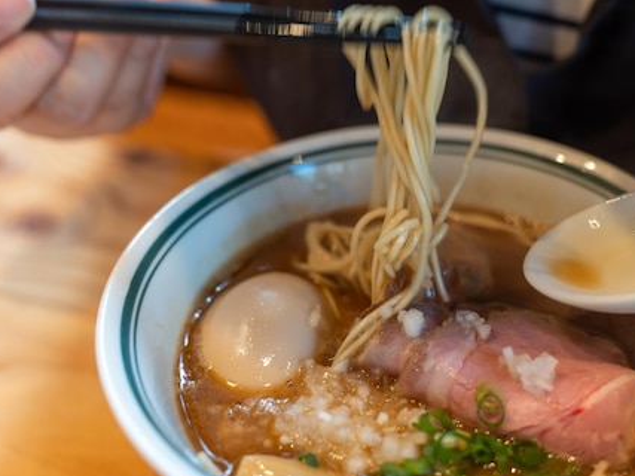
Tell me how far into the scene the egg noodle at (x=397, y=168) sits, measured from the camera. -> 41.7 centimetres
Checking: how far is the egg noodle at (x=397, y=168) from the black chopsticks at (x=202, y=21)? -> 8.4 centimetres
Depth reading at the black chopsticks at (x=202, y=21)? -> 40.2 centimetres
